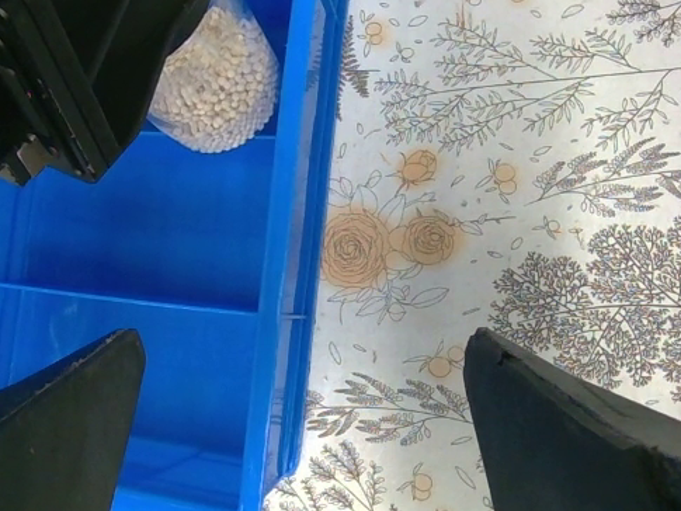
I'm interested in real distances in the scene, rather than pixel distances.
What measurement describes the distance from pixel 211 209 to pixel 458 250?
0.139 meters

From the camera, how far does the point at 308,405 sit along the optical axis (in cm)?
32.8

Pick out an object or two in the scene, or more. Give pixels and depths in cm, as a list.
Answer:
- squat bottle (219, 87): 24.2 cm

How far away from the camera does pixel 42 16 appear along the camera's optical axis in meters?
0.110

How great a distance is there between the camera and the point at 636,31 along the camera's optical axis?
0.319 metres

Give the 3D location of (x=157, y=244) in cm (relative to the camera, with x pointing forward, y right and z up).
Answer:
(34.8, -10.7, 0.6)

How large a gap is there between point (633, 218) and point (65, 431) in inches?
11.39

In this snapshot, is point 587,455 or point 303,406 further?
point 303,406

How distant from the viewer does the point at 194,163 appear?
1.142ft

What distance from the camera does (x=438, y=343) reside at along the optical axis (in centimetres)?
32.0

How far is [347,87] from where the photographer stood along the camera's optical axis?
34.3 centimetres

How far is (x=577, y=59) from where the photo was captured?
0.323m

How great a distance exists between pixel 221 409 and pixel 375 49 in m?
0.218

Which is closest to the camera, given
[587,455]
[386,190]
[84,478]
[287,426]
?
[587,455]

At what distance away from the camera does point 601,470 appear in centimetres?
8.1

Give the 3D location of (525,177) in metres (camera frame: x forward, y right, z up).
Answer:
(0.321, 0.095, 0.040)

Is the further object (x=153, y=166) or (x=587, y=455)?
(x=153, y=166)

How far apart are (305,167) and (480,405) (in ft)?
0.594
